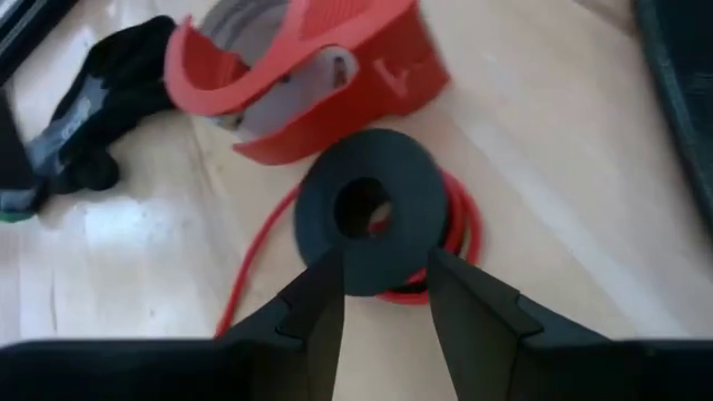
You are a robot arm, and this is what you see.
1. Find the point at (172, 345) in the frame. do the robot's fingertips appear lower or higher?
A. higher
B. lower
A. higher
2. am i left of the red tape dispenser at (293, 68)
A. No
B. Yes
A. No
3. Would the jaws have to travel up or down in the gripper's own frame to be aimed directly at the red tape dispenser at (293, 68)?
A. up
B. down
A. up
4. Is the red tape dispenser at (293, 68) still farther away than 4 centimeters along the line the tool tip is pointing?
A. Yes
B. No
A. Yes
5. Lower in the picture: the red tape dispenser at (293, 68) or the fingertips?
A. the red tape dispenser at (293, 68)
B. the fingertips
B. the fingertips
